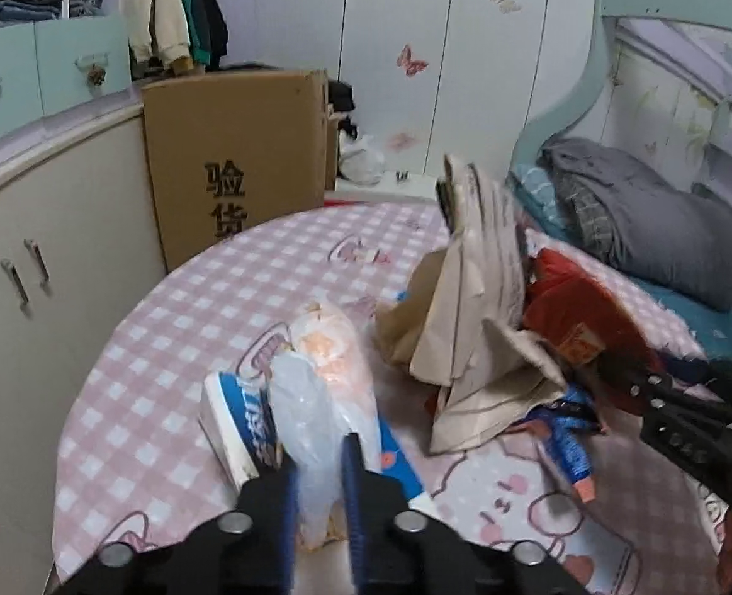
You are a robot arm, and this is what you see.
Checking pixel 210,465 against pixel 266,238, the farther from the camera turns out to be pixel 266,238.
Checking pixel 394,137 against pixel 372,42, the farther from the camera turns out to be pixel 394,137.
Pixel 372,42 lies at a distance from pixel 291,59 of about 32 cm.
